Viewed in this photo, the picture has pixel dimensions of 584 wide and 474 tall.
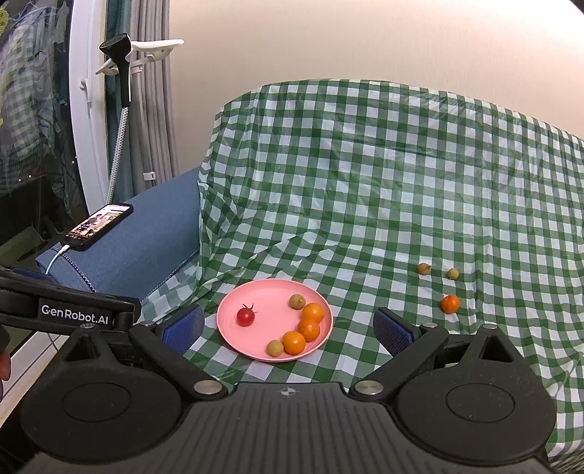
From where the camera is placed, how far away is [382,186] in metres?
0.701

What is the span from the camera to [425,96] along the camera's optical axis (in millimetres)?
634

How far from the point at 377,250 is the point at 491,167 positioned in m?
0.438

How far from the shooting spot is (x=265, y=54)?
81.9 centimetres

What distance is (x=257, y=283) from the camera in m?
0.525

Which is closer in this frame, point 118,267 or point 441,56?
point 118,267

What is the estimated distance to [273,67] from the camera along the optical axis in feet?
2.739

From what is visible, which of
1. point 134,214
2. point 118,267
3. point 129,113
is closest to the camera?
point 118,267

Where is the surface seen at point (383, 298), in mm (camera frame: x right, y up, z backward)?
(190, -110, -525)

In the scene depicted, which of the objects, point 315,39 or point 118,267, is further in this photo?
point 315,39

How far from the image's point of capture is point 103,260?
0.369 m

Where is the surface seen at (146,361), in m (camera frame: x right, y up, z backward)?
(-0.044, -0.036, -0.070)

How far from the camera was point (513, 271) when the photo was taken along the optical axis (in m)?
0.509

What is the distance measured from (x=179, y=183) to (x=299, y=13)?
0.740 metres

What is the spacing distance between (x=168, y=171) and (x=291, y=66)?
0.686m

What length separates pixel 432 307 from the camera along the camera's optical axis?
491 mm

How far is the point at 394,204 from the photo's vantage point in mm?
686

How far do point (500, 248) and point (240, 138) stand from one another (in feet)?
2.591

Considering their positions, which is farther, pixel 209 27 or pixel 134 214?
pixel 209 27

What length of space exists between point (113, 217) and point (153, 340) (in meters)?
0.465

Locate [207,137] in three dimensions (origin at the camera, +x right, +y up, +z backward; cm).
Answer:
(-34.9, 45.2, -105.6)

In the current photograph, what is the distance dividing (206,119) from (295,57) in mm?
450

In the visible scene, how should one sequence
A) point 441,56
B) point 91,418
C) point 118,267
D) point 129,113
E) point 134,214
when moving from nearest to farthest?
point 91,418 < point 118,267 < point 134,214 < point 441,56 < point 129,113
